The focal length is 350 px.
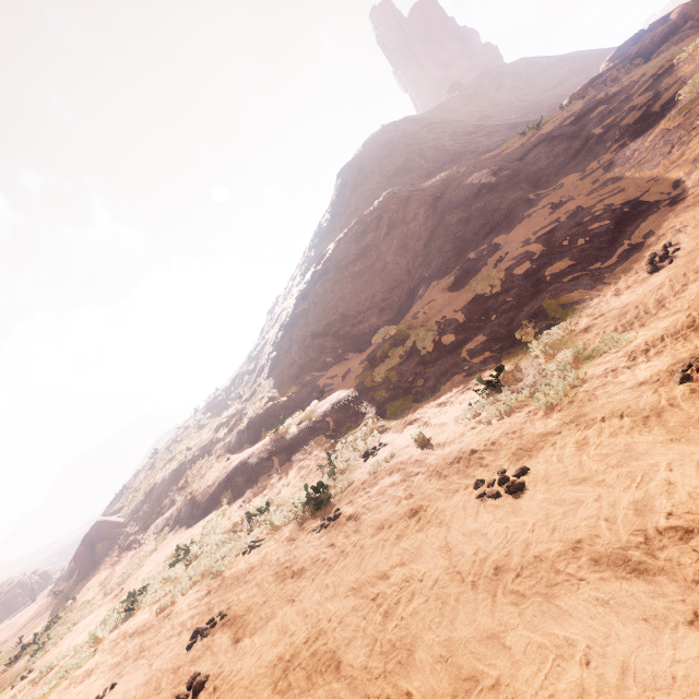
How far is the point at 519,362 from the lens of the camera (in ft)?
28.0

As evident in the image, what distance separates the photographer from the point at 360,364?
586 inches

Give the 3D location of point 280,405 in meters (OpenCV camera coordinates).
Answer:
(-3.64, 2.95, 18.33)

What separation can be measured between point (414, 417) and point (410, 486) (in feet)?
12.1

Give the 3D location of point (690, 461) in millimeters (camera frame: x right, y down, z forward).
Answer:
(3193, 1047, 3270)

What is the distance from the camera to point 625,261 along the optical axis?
27.1 ft

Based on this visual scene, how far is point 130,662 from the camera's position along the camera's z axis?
24.2ft

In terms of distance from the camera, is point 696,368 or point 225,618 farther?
point 225,618

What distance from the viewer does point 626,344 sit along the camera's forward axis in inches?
240

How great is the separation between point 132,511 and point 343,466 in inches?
1003

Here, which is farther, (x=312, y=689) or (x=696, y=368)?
(x=696, y=368)

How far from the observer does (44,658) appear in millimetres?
12727

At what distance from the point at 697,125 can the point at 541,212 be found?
4149mm

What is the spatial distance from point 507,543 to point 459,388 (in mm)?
6194

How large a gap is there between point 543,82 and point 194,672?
7322cm

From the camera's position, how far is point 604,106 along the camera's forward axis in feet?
45.2

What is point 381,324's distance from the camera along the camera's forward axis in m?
19.5

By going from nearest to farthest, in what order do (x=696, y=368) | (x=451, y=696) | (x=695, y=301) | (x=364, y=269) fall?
1. (x=451, y=696)
2. (x=696, y=368)
3. (x=695, y=301)
4. (x=364, y=269)

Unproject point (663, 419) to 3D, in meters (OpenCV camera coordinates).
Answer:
(3.60, 0.81, 4.00)

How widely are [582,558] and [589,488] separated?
0.93 meters

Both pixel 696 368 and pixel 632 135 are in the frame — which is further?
pixel 632 135

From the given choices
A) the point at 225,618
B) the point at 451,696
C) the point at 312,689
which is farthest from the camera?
the point at 225,618

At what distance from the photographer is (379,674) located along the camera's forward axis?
328 centimetres
